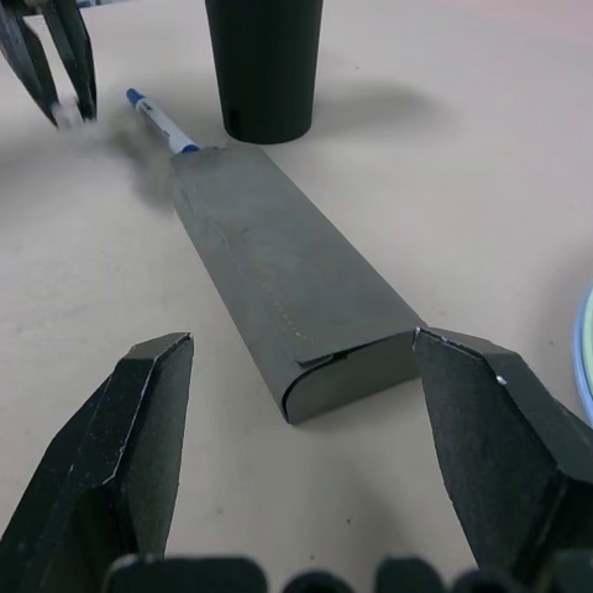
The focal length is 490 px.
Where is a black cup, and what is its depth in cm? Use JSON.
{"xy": [266, 40], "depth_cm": 25.5}
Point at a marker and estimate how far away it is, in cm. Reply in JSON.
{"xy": [180, 142], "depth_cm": 28.5}
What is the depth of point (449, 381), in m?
0.089
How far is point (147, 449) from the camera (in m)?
0.072
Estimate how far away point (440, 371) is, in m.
0.094
